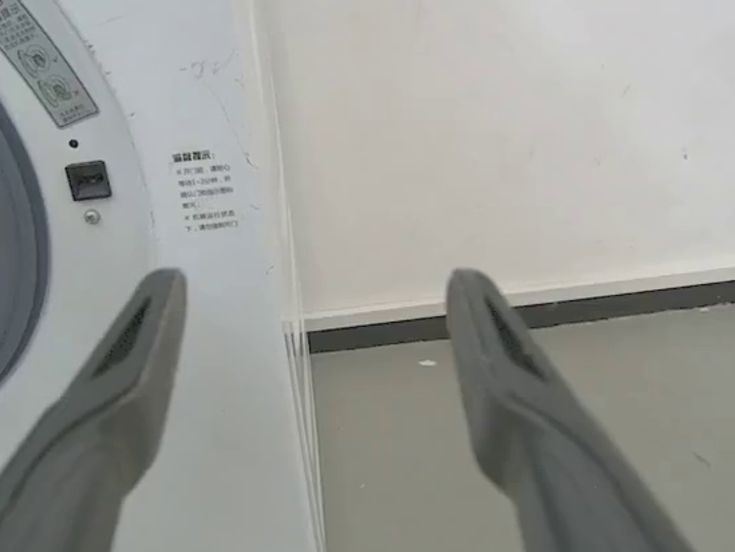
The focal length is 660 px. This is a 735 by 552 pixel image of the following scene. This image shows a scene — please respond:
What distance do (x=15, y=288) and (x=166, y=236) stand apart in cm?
10.9

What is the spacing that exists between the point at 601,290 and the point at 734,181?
22.4 centimetres

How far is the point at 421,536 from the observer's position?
717 mm

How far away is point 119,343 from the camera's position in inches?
3.66

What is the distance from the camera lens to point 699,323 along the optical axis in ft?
3.351

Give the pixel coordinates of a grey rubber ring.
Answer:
[18,219]

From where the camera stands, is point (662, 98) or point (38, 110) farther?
point (662, 98)

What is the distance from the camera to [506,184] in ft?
2.902

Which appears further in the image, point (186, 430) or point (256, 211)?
point (186, 430)

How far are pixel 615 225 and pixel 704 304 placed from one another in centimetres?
21.7

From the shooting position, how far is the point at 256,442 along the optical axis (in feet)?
1.419

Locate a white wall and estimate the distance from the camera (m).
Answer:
(655, 16), 0.799 m

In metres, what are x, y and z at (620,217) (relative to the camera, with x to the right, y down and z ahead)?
(0.344, -0.080, 0.932)

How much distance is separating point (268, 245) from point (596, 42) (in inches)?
23.83

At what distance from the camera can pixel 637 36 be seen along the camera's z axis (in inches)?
31.78

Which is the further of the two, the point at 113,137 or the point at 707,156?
the point at 707,156

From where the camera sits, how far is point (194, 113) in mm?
328

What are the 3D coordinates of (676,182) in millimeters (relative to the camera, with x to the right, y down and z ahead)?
(412, -126, 915)

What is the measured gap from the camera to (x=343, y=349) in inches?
39.39
